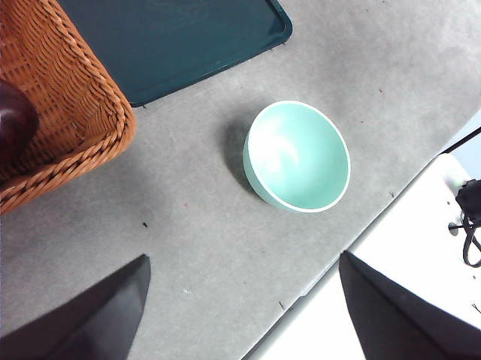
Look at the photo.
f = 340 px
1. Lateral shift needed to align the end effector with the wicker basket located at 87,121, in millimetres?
Maybe 139 millimetres left.
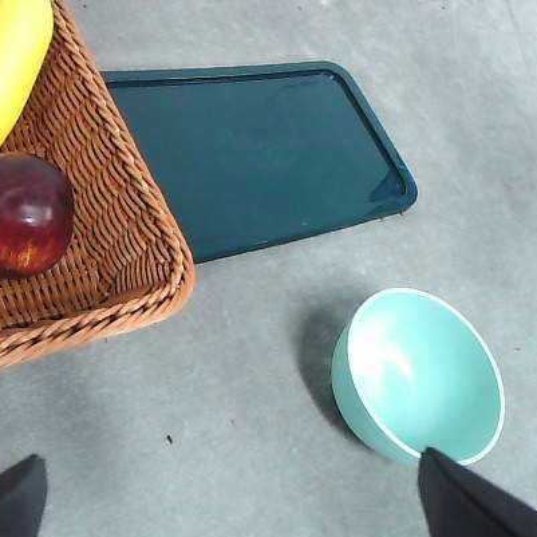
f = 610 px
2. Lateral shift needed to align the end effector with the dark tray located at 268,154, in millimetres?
Maybe 26 millimetres right.
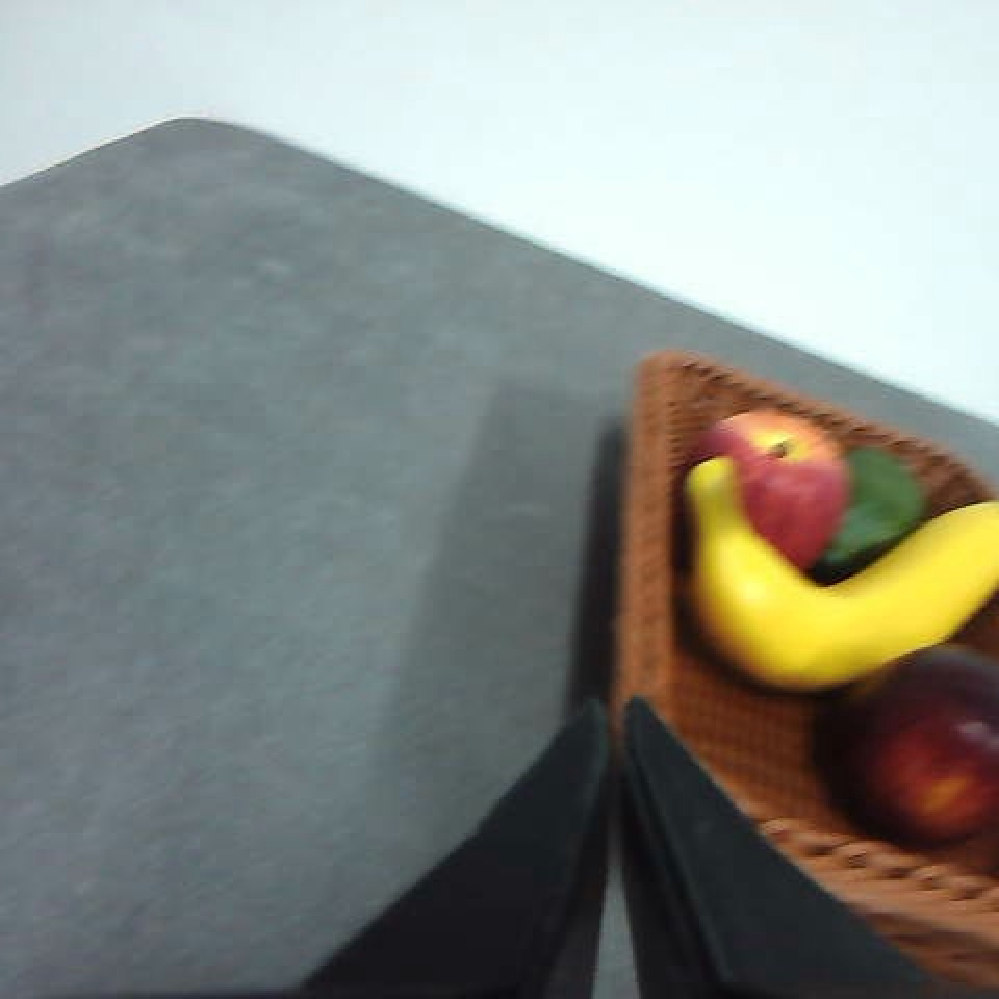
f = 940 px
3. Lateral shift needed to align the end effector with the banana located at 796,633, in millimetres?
Maybe 62 millimetres right.
